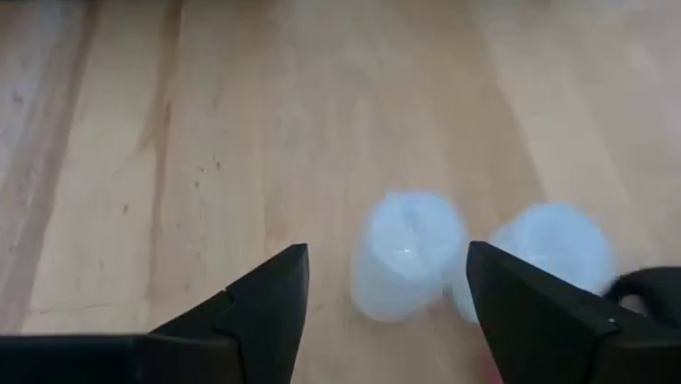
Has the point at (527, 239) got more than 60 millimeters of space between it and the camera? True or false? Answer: true
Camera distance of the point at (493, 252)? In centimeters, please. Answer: 9.5
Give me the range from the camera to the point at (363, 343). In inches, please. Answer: 6.0
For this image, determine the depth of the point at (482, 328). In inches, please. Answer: 3.7
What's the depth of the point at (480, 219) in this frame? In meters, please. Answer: 0.179
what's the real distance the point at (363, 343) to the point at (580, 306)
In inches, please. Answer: 4.0
